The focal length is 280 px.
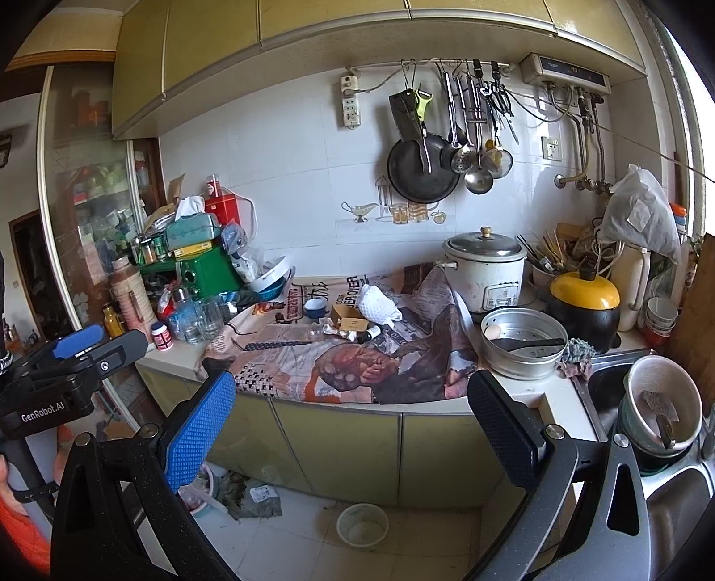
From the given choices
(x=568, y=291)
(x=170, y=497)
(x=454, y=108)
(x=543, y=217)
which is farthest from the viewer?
(x=543, y=217)

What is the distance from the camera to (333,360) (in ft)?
2.186

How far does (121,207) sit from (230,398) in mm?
1362

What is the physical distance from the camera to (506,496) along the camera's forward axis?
0.540 metres

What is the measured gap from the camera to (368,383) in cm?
57.9

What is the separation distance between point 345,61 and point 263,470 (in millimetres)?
1546

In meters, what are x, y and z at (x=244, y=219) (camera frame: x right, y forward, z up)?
(-0.442, 1.068, 0.319)

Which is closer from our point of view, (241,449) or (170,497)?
(170,497)

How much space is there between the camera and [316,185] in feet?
3.121

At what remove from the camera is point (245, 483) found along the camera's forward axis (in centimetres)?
96.5

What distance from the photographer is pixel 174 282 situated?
83.0 centimetres

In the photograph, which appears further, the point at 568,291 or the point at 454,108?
the point at 454,108

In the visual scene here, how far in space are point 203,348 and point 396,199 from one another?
0.812 metres

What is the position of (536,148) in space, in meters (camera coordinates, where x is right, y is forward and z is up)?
(0.653, 0.697, 0.516)

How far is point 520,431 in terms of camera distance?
0.227ft

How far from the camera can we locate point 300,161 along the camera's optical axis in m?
0.921

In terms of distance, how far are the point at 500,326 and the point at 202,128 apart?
1359 mm

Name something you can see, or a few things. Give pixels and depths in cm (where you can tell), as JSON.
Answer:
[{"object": "white foam fruit net", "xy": [378, 304]}, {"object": "small cardboard box", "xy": [349, 320], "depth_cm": 71.7}, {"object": "little dark bottle", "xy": [373, 333], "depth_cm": 72.4}, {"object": "sink", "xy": [670, 483]}]
